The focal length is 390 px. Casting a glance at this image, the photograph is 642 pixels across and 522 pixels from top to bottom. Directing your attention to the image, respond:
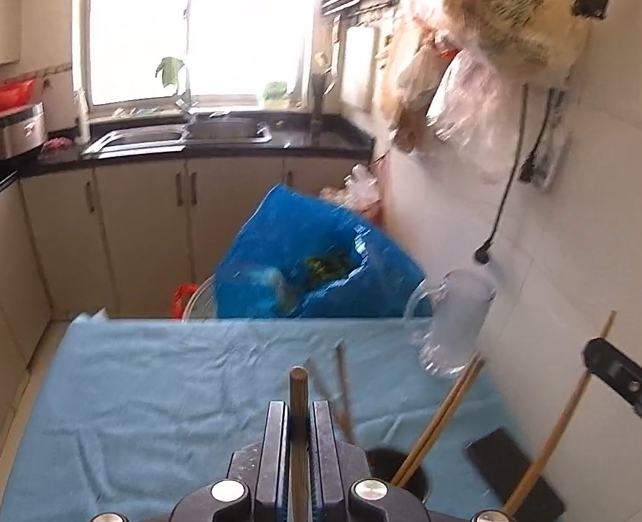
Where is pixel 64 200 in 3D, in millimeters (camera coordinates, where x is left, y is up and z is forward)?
(1020, 276, 1324)

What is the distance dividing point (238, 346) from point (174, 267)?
1.115m

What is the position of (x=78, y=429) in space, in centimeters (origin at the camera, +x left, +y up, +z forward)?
(31.9, -21.2, 40.6)

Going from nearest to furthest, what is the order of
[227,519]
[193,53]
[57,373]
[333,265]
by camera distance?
[227,519], [57,373], [333,265], [193,53]

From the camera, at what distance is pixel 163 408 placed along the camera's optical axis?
466 mm

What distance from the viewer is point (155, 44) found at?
1656 mm

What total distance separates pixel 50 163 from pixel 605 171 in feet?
5.587

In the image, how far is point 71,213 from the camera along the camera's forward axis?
135.8cm

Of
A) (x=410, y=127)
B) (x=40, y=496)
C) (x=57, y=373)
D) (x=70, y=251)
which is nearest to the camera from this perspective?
(x=40, y=496)

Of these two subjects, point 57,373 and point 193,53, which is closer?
point 57,373

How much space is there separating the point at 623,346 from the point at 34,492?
2.621 feet

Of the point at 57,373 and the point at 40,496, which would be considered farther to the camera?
the point at 57,373

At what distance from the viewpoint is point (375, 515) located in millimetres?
68

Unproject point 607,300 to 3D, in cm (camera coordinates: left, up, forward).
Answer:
(-42.5, -4.2, 46.6)

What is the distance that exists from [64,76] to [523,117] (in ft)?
6.524

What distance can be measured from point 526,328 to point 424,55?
667 millimetres

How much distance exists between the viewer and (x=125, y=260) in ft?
4.988

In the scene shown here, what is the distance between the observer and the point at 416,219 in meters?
1.128

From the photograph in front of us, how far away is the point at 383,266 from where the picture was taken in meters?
0.807

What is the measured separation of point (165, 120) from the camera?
175.1 cm

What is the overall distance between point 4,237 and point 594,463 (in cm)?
182.0

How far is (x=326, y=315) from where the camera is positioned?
721 millimetres

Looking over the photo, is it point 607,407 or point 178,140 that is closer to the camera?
point 607,407
